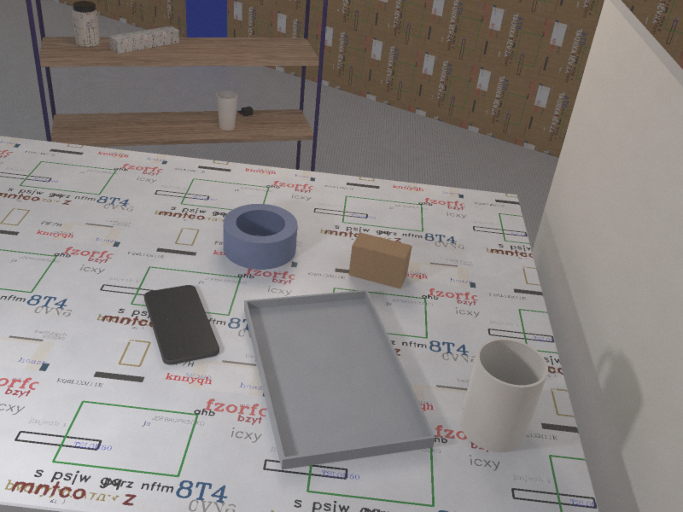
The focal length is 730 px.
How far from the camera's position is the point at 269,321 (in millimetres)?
1013

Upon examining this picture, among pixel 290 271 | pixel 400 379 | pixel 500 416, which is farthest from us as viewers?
pixel 290 271

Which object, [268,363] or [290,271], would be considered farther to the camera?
[290,271]

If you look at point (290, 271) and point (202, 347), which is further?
point (290, 271)

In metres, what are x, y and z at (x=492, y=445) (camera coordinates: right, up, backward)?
(0.175, -0.220, -0.855)

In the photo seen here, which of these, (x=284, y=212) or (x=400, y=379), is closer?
(x=400, y=379)

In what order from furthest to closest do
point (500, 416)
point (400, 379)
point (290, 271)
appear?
point (290, 271), point (400, 379), point (500, 416)

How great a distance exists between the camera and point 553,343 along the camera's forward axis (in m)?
1.034

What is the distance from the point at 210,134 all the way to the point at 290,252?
3.883ft

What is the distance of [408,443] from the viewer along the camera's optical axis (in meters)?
0.842

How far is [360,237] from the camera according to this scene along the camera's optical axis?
3.641ft

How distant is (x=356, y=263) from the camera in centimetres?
110.6

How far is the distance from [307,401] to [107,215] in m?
0.517

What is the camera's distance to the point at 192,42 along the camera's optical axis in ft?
7.114

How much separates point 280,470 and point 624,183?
59.9cm

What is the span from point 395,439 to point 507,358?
0.539 feet

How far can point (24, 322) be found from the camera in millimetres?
970

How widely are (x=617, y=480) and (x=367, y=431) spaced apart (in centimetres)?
32.6

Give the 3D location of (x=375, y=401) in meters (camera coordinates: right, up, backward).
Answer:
(0.042, -0.179, -0.906)

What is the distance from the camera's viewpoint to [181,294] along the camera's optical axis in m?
1.035

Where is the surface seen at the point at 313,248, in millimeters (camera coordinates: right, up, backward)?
(-44, 12, -1174)

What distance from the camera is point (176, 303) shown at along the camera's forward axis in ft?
3.341

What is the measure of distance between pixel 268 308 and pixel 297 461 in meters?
0.277
